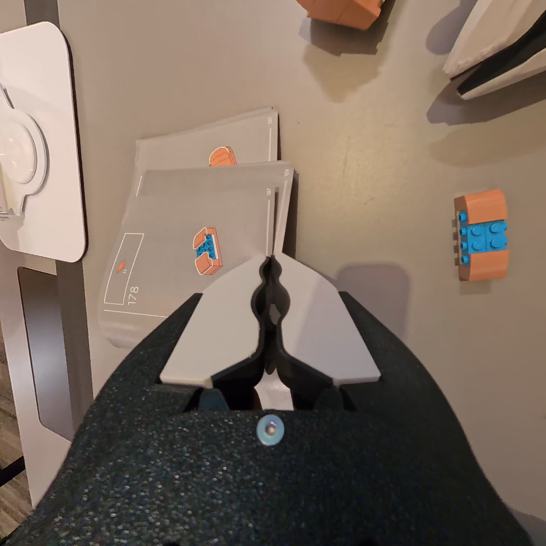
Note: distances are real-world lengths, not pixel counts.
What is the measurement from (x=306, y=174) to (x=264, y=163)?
3.1 centimetres

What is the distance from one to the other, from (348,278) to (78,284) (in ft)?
0.995

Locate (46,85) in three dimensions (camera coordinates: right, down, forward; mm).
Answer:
(-223, -185, 226)

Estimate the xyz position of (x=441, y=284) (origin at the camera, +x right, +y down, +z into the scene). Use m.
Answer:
(0.110, 0.007, 0.149)

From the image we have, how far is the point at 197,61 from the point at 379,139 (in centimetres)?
15.0

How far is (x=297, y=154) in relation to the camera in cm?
16.5

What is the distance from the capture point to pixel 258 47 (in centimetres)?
16.0

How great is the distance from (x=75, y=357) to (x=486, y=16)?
1.474ft

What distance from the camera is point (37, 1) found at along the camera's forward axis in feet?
0.707

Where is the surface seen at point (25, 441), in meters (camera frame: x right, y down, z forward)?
(-0.422, 0.286, 0.393)

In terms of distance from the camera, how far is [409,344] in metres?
0.162

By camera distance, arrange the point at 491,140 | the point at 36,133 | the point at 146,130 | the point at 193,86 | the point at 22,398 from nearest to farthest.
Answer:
the point at 491,140 → the point at 193,86 → the point at 146,130 → the point at 36,133 → the point at 22,398

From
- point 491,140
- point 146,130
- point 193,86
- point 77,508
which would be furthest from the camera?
point 146,130

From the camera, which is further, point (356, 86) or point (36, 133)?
point (36, 133)

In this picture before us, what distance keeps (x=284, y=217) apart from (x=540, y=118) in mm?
143

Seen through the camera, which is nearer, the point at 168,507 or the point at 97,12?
the point at 168,507

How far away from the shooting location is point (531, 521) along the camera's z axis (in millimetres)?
156

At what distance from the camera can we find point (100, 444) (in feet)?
0.168

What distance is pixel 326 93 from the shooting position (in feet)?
0.497

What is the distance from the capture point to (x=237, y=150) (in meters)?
0.167

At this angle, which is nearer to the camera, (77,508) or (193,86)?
(77,508)

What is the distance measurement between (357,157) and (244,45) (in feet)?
0.375

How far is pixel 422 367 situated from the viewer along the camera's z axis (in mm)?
68
